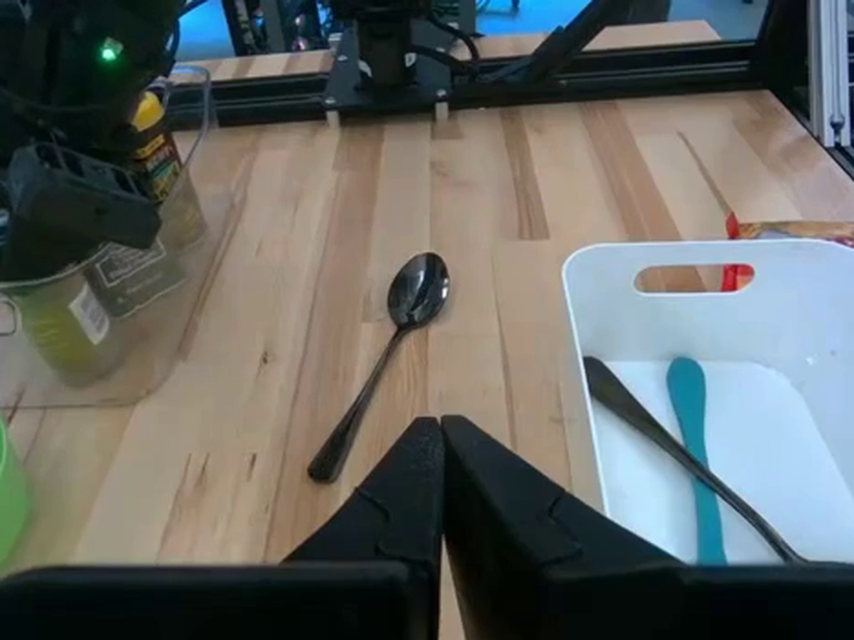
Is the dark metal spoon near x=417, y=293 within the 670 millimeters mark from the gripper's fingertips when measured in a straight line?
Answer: yep
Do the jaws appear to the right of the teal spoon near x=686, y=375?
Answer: nope
